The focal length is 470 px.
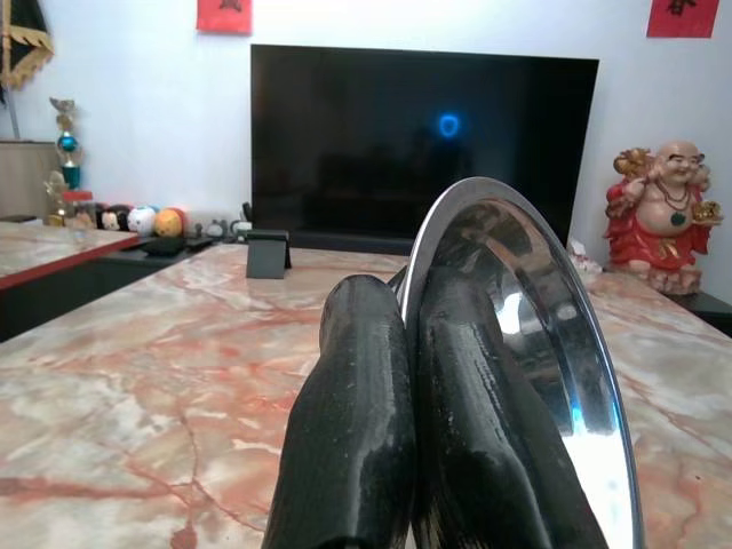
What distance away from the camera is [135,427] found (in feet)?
1.206

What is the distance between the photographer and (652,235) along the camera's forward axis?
1.377m

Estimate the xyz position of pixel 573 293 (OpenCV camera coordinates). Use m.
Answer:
(0.083, 0.008, 0.187)

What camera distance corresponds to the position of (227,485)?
311mm

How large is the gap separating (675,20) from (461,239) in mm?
1727

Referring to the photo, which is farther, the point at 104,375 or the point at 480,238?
the point at 104,375

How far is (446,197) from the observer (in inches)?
4.73

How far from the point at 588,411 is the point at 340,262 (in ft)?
2.363

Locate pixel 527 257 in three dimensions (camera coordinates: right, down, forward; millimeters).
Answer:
(62, -6, 181)

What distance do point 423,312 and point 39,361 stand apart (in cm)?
51.1

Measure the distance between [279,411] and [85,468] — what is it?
14.3 centimetres

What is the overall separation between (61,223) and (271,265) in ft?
4.309

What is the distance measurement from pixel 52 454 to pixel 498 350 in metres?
0.378

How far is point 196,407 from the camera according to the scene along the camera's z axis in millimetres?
398

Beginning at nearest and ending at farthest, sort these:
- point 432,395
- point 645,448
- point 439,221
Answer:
point 432,395 < point 439,221 < point 645,448

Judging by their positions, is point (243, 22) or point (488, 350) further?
point (243, 22)

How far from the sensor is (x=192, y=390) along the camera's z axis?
16.72 inches

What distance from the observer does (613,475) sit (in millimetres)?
181

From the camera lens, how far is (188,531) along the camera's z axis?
10.77 inches

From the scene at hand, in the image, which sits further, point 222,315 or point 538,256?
point 222,315

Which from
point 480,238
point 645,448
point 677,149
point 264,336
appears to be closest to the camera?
point 480,238

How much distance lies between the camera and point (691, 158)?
1.342 meters

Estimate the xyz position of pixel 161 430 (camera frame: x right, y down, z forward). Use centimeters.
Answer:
(-16.2, 12.3, 36.4)
